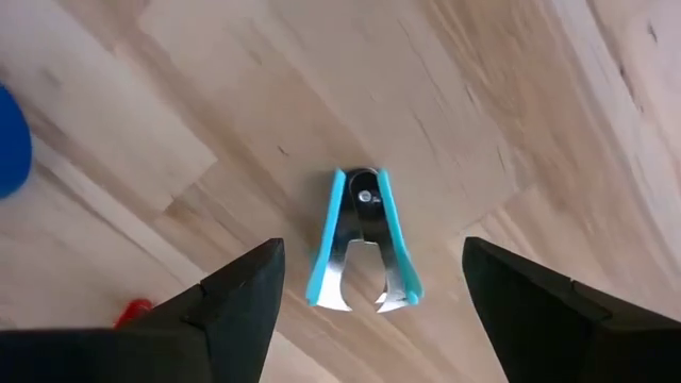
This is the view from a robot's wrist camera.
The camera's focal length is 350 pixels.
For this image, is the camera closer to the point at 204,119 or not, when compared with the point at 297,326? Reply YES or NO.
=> YES
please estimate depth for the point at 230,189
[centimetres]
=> It's roughly 13.4 cm from the lens.
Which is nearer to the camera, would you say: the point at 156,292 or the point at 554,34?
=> That would be the point at 554,34.
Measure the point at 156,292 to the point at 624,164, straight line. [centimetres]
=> About 20.3 cm apart.
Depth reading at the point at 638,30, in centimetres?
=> Close to 11.8 cm.
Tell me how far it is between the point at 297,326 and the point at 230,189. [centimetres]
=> Estimated: 7.4 cm.
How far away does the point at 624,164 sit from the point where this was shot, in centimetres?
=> 13.6 cm, roughly.
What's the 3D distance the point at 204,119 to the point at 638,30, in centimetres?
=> Somewhere around 15.4 cm.
